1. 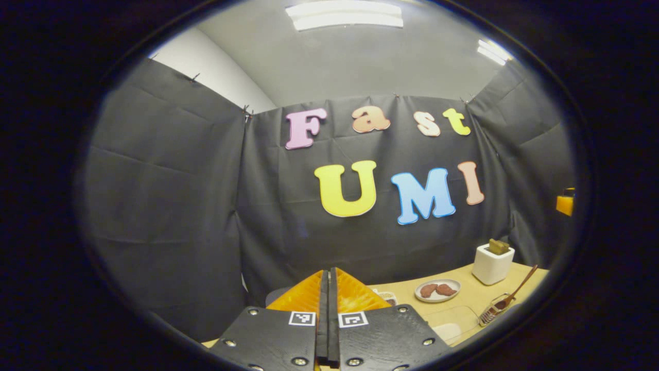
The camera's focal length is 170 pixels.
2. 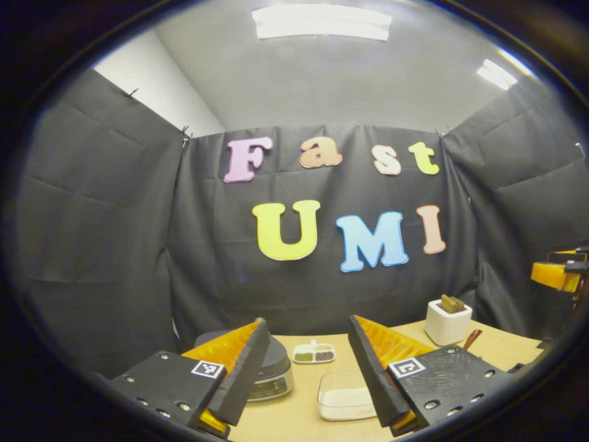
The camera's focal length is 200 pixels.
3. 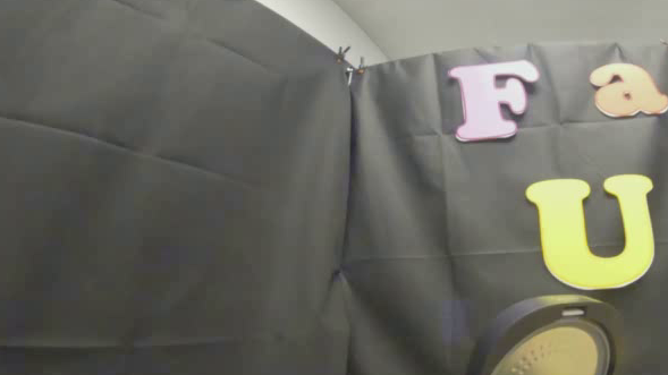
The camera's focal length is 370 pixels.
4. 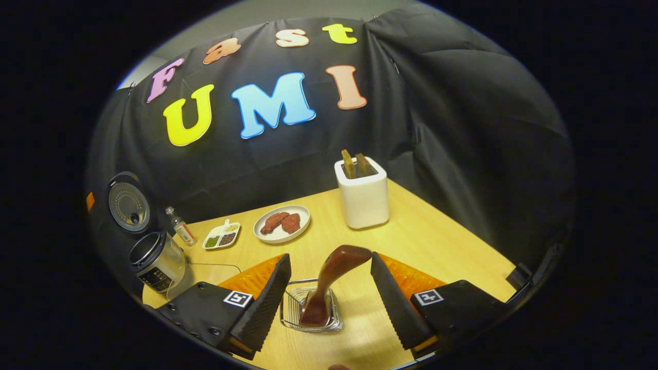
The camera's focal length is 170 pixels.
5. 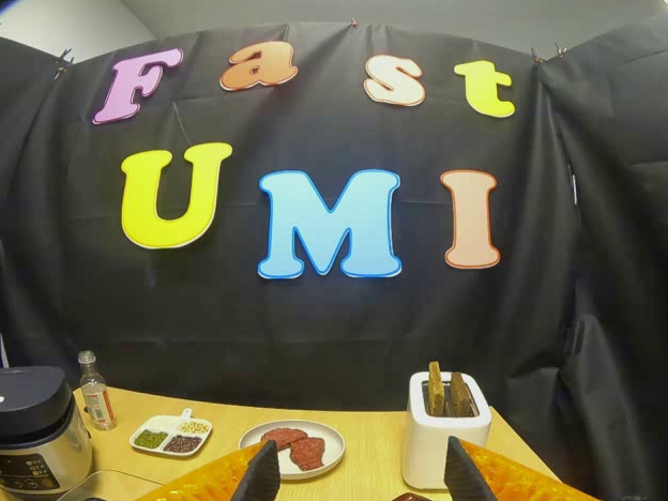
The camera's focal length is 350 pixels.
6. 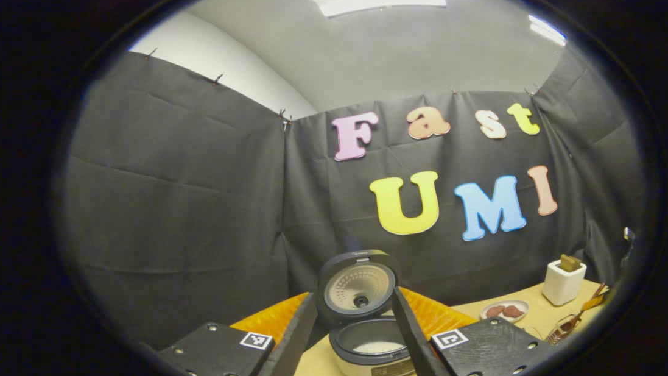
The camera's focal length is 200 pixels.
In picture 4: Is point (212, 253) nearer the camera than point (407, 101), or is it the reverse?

point (212, 253)

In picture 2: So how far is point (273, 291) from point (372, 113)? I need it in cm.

306.6 cm

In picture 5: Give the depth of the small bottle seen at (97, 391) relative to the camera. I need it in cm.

53.8 cm

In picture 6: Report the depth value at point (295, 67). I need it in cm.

239.0 cm

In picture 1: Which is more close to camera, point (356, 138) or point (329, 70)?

point (356, 138)

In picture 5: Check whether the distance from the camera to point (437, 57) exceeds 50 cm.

yes

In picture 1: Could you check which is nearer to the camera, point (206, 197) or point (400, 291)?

point (400, 291)

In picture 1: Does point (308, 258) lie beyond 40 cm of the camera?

yes

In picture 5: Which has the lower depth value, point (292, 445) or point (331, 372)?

point (292, 445)

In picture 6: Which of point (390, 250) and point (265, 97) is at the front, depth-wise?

point (390, 250)

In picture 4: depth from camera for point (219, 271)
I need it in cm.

34.0 cm

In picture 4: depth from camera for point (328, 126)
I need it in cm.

77.0 cm

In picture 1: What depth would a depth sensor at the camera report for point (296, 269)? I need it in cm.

82.6 cm

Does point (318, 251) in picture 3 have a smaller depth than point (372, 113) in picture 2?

yes

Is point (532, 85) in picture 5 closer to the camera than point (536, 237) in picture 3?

no

